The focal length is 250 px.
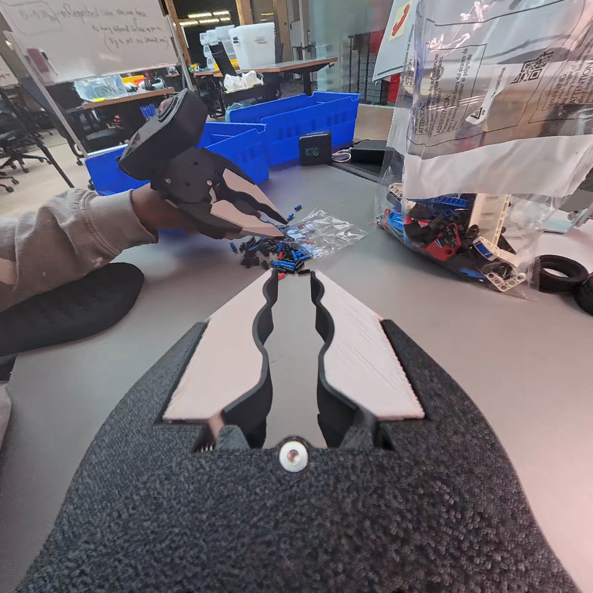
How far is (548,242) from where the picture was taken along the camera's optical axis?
0.967ft

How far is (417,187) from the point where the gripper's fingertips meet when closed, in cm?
16.0

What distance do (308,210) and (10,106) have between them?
2436mm

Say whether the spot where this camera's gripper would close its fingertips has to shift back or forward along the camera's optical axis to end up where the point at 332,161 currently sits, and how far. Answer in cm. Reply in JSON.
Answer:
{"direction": "forward", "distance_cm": 43.9}

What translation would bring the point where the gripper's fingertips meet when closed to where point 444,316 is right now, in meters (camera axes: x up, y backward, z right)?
(-0.034, -0.091, 0.145)

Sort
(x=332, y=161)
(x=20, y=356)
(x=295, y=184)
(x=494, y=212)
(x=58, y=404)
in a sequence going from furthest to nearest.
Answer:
(x=332, y=161), (x=295, y=184), (x=20, y=356), (x=494, y=212), (x=58, y=404)

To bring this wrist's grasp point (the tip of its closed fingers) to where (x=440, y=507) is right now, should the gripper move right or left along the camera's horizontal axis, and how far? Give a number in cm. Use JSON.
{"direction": "right", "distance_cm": 2.6}

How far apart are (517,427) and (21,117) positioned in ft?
9.29

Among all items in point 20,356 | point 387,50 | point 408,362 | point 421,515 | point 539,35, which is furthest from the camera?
point 387,50

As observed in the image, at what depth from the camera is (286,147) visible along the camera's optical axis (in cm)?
60.9

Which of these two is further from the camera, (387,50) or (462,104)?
(387,50)

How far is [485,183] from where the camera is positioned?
0.21m

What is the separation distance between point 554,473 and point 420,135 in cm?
24.8

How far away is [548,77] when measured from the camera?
15.7 cm

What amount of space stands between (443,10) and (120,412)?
271mm

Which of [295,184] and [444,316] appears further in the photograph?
[295,184]

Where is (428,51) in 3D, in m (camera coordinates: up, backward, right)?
(0.163, -0.165, 0.088)

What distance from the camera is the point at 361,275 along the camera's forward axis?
29.9cm

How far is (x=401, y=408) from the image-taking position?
0.214ft

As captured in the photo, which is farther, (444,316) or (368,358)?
(444,316)

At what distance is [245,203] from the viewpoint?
331 mm

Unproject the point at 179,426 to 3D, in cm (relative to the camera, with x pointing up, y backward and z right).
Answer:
(-3.2, -6.1, -2.9)

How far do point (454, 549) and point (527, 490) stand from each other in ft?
0.56

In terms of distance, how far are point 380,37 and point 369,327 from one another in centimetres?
571.7

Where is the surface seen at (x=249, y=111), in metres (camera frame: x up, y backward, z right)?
(0.512, -0.691, -0.131)

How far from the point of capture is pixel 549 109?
169 millimetres

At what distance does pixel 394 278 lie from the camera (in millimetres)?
289
